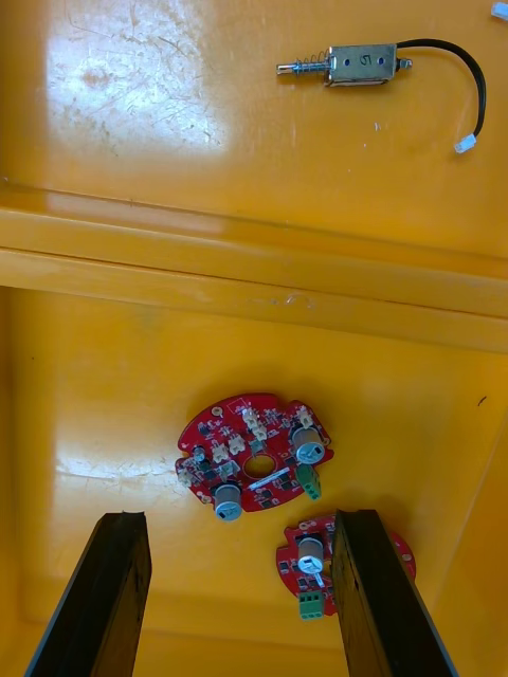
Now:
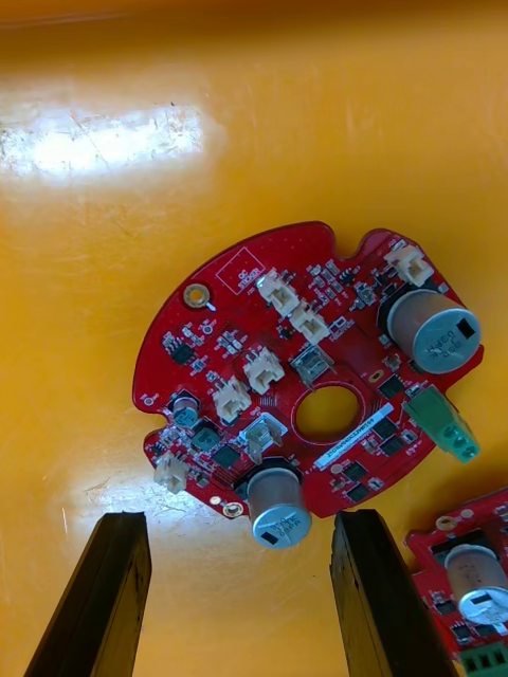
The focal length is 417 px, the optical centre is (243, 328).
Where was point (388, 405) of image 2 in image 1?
[287, 468]
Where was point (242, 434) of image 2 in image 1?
[220, 467]
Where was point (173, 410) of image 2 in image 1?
[193, 452]
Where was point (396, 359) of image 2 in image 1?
[293, 450]
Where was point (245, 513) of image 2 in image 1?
[211, 502]
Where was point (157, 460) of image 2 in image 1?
[179, 470]
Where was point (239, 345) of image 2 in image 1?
[229, 432]
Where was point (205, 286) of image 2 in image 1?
[221, 408]
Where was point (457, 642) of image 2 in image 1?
[299, 587]
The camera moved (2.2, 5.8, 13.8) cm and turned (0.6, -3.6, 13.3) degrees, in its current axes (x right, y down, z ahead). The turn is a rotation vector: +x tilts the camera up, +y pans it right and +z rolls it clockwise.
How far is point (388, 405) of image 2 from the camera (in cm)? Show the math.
Match in image 1: (287, 468)
Lens distortion: small
Without the rotation = (287, 468) rotated by (-0.6, 3.6, -13.3) degrees = (346, 457)
Disparity in y = 457 - 405 = 52 px
Pixels from centre = 457 - 328 = 129 px
Depth = (focal length · move down - pixels from centre · move ahead) / disparity = (417 · 5.8 - 129 · 13.8) / 52 = (2418.6 - 1780.2) / 52 = 638.4 / 52 = 12.3 cm
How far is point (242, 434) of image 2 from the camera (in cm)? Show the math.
Match in image 1: (220, 467)
Lens distortion: small
Without the rotation = (220, 467) rotated by (-0.6, 3.6, -13.3) degrees = (279, 471)
Disparity in x = 279 - 242 = 37 px
Pixels from centre = 279 - 243 = 36 px
Depth = (focal length · move right - pixels from centre · move ahead) / disparity = (417 · 2.2 - 36 · 13.8) / 37 = (917.4 - 496.8) / 37 = 420.6 / 37 = 11.4 cm
